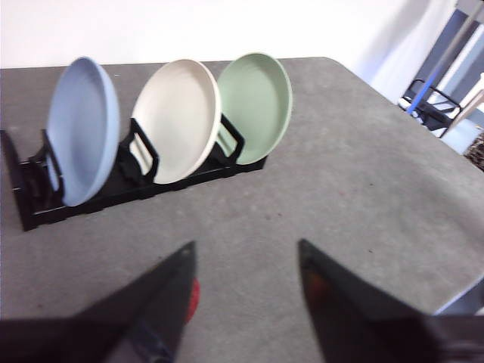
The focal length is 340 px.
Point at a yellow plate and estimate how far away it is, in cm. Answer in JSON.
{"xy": [178, 116], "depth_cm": 57.0}
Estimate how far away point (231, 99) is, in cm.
66.7
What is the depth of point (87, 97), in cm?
48.9
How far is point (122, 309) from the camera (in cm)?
8.3
